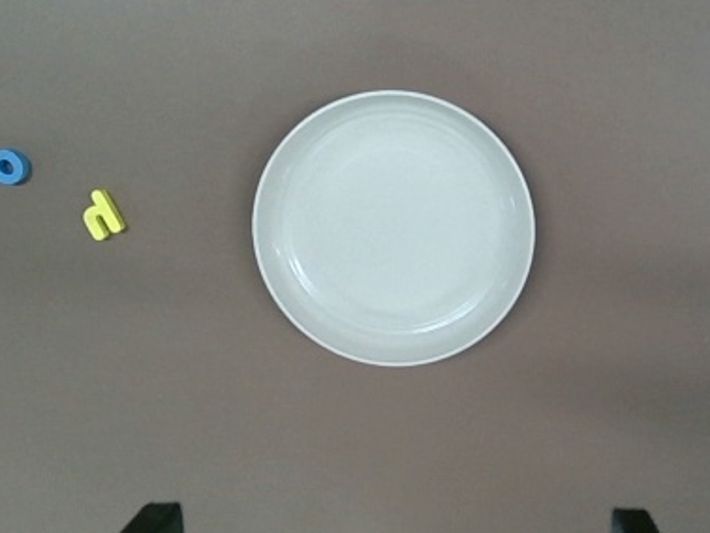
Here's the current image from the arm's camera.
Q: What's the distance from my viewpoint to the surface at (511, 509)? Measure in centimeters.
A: 58.2 centimeters.
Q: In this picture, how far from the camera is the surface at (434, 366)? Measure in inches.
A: 22.1 inches.
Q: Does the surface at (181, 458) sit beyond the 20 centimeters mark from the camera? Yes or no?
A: Yes.
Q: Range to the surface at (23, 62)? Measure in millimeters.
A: 549 millimeters.
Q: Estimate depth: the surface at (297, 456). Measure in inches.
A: 23.6 inches.
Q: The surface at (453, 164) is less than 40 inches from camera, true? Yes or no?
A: Yes.
